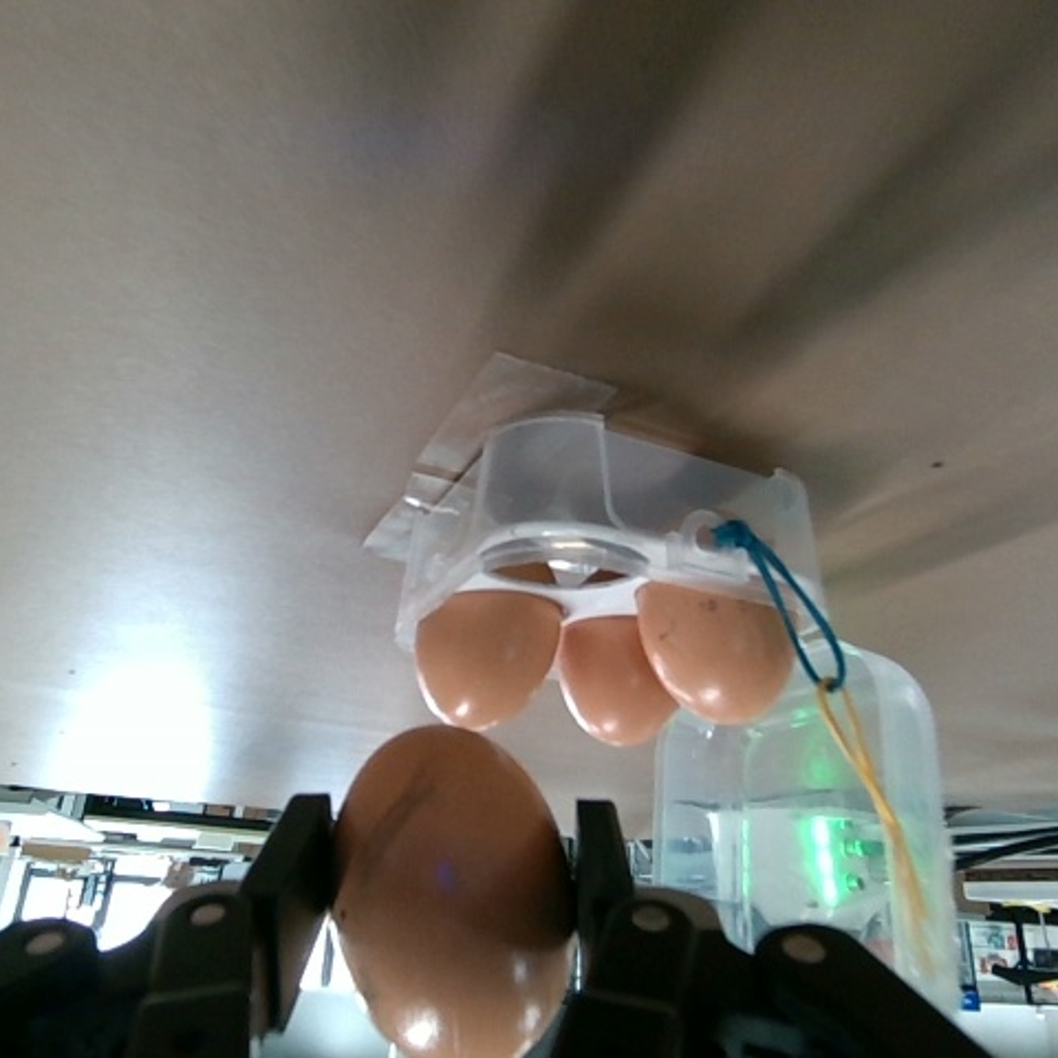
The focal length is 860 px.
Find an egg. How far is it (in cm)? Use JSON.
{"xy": [618, 699], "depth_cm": 24.6}
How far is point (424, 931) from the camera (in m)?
0.13
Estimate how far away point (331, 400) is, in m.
0.21
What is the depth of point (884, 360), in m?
0.18
